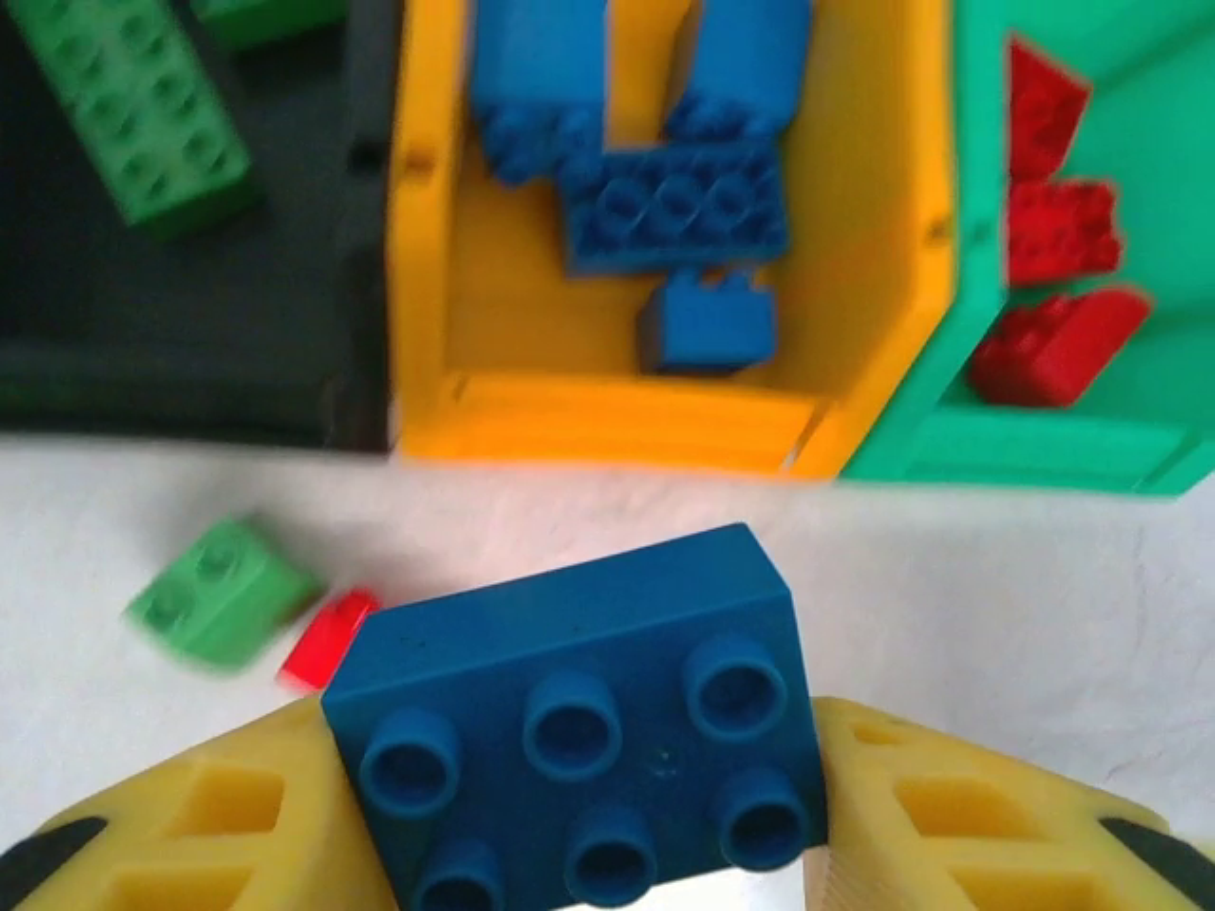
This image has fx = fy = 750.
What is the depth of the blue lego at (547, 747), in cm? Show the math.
Physical span ≈ 4.4 cm
Opposite edges: (360, 794), (806, 683)
Apparent span = √((806 − 360)² + (794 − 683)²) = 460 px
Depth = focal length × physical span / apparent span = 750 × 4.4 / 460 = 7.2 cm
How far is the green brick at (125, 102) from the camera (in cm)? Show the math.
Physical span ≈ 3.4 cm
Opposite edges: (76, 130), (199, 62)
Apparent span = √((199 − 76)² + (130 − 62)²) = 141 px
Depth = focal length × physical span / apparent span = 750 × 3.4 / 141 = 18.1 cm
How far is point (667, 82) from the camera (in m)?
0.234
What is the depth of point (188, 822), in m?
0.066
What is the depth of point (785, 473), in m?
0.207
